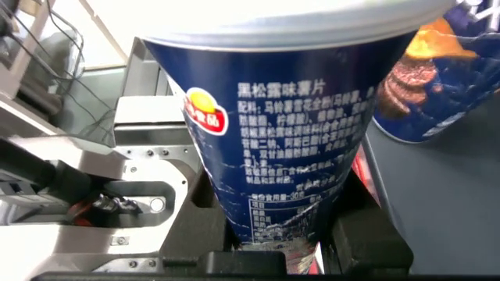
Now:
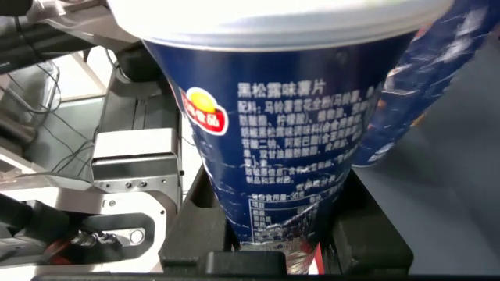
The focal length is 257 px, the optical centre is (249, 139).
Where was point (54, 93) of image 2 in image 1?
[78, 61]
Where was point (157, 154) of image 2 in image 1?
[178, 122]
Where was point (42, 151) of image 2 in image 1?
[67, 119]
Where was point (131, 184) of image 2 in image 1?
[153, 152]
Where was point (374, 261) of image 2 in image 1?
on the gripper
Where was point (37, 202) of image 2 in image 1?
[60, 162]
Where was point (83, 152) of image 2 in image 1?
[106, 121]
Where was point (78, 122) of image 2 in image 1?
[101, 91]
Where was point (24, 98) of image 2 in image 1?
[51, 65]
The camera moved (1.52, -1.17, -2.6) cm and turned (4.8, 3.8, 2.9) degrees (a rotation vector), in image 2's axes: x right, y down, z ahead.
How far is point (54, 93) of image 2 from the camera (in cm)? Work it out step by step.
Match in image 1: (78, 61)
Lens distortion: small
Without the rotation = (78, 61) rotated by (-4.8, -3.8, -2.9) degrees = (53, 90)
Shift in y = 90 − 93 = -3 px, too small to triangulate
Estimated depth ≈ 163.9 cm
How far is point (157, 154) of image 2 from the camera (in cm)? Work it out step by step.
Match in image 1: (178, 122)
Lens distortion: small
Without the rotation = (178, 122) rotated by (-4.8, -3.8, -2.9) degrees = (159, 148)
Shift in y = 148 − 154 = -6 px, too small to triangulate
Estimated depth ≈ 43.1 cm
